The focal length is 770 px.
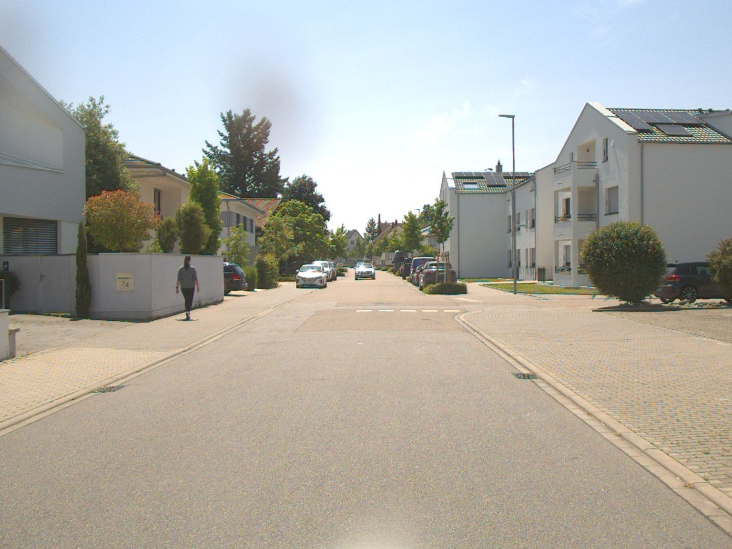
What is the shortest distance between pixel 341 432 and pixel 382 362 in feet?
16.7

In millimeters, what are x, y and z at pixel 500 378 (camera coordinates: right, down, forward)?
(1830, 1345, 10403)

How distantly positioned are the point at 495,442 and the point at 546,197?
2001 inches

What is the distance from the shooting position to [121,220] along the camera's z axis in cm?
2510

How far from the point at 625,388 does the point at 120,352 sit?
931 cm

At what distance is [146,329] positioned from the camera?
1872 centimetres

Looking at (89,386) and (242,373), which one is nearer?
(89,386)

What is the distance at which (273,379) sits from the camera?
10672 millimetres

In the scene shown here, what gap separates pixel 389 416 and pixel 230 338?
9.55m

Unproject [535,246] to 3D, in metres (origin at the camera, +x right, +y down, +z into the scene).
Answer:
(12.51, -2.00, 55.99)

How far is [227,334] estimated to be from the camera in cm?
1787

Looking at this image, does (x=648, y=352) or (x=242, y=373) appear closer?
(x=242, y=373)

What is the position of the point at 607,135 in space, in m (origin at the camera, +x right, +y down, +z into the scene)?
(13.23, -7.28, 41.48)

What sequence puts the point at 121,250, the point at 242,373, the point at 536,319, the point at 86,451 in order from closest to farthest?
the point at 86,451
the point at 242,373
the point at 536,319
the point at 121,250

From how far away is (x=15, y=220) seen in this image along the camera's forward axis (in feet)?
80.7

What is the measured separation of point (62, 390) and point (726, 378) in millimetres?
8557

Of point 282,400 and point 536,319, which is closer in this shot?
point 282,400

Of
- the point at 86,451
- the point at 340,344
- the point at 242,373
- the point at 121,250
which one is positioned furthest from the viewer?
the point at 121,250

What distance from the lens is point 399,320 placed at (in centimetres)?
2062

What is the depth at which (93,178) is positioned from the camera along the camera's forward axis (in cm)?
2873

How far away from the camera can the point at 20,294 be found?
2235 centimetres

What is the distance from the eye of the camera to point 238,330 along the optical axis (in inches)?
754

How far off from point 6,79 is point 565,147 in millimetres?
34386
